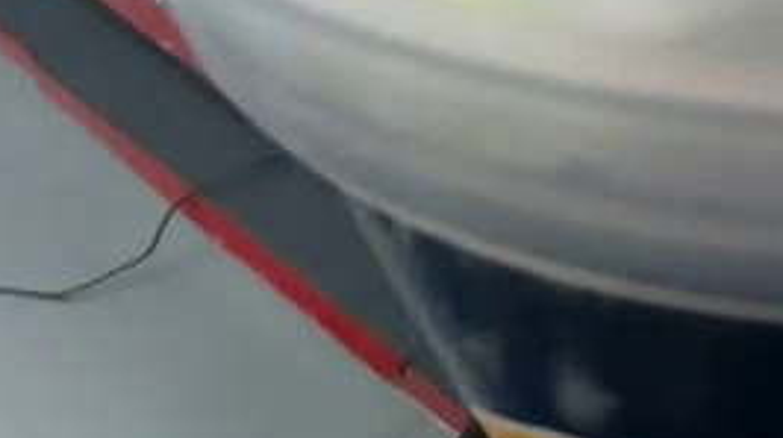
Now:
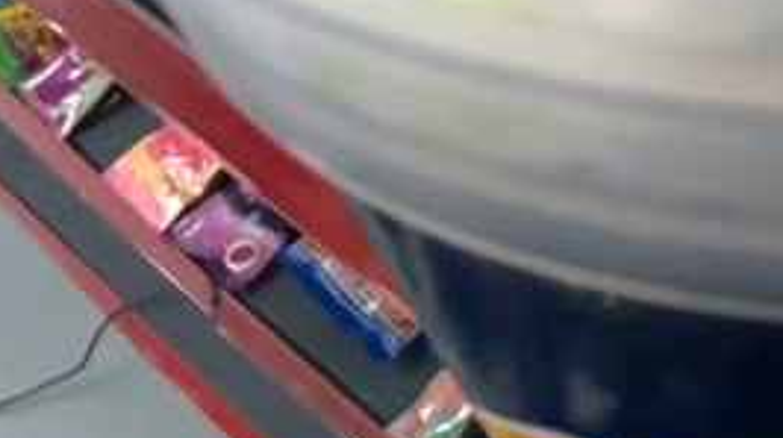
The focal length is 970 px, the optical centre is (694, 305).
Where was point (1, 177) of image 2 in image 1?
[51, 73]
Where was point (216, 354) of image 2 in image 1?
[287, 233]
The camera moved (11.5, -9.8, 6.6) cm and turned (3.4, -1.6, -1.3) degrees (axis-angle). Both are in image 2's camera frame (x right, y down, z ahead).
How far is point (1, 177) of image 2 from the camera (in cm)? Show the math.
Match in image 1: (51, 73)
Lens distortion: small
With the camera's turn undone = (51, 73) rotated by (-3.4, 1.6, 1.3) degrees = (102, 123)
Parallax in x = 102 - 1 = 101 px
Pixels from centre = 102 - 694 = -592 px
Depth = (focal length × move right - pixels from centre × move ahead) / parallax = (970 × 11.5 - (-592) × 6.6) / 101 = (11155 - (-3907.2)) / 101 = 15062.2 / 101 = 149.1 cm
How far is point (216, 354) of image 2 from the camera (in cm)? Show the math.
Match in image 1: (287, 233)
Lens distortion: small
With the camera's turn undone = (287, 233) rotated by (-3.4, 1.6, 1.3) degrees = (321, 282)
Parallax in x = 321 - 216 = 105 px
Pixels from centre = 321 - 694 = -373 px
Depth = (focal length × move right - pixels from centre × move ahead) / parallax = (970 × 11.5 - (-373) × 6.6) / 105 = (11155 - (-2461.8)) / 105 = 13616.8 / 105 = 129.7 cm
